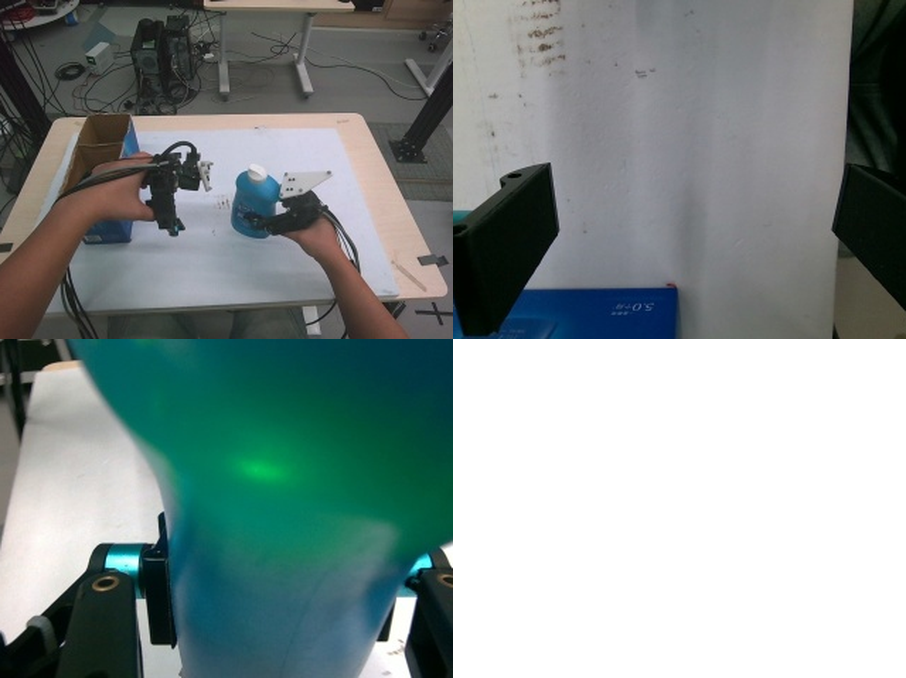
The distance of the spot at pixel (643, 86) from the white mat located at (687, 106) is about 3.9cm.
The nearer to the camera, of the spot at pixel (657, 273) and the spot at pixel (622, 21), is the spot at pixel (622, 21).
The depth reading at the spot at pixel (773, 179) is 26.1cm.
